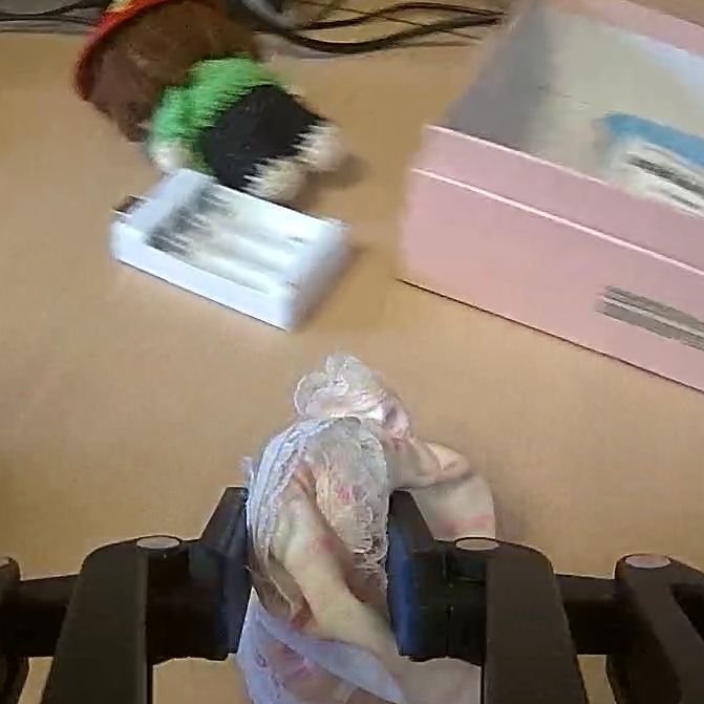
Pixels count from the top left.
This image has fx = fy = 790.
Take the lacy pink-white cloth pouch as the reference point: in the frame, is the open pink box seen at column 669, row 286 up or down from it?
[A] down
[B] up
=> B
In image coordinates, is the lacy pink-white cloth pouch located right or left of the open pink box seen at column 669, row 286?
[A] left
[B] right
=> A
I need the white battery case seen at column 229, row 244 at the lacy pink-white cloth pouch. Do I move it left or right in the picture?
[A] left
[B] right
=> B
